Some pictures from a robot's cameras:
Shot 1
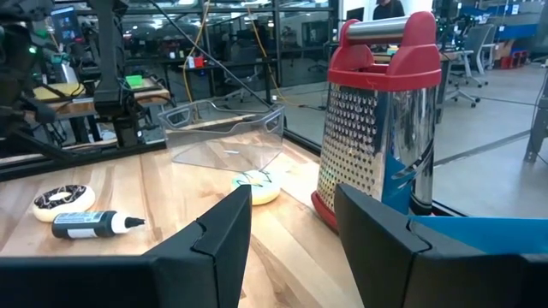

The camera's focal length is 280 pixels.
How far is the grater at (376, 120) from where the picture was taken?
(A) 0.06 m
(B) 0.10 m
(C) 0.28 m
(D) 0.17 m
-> (C)
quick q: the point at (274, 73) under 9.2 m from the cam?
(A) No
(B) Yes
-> (B)
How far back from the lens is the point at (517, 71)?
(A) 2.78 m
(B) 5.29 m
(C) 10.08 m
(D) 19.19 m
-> (B)
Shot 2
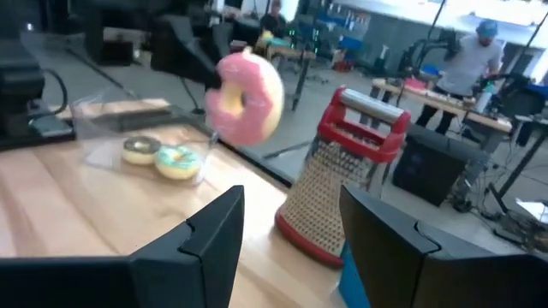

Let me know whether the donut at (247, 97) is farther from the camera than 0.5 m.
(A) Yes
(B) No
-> (B)
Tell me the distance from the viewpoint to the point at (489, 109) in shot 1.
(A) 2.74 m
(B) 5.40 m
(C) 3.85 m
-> (C)
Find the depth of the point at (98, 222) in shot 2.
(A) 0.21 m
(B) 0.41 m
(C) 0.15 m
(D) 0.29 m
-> (B)
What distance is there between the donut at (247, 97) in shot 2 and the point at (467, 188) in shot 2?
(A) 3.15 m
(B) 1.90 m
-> (A)
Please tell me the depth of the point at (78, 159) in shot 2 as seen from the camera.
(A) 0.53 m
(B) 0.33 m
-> (A)
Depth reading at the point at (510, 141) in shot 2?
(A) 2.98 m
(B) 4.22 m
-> (A)
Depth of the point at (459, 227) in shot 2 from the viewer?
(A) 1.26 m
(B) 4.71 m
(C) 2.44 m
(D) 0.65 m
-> (C)
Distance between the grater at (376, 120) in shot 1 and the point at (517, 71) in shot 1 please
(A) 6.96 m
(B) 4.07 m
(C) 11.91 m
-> (A)
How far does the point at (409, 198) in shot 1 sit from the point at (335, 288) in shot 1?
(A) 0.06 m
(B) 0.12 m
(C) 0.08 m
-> (B)
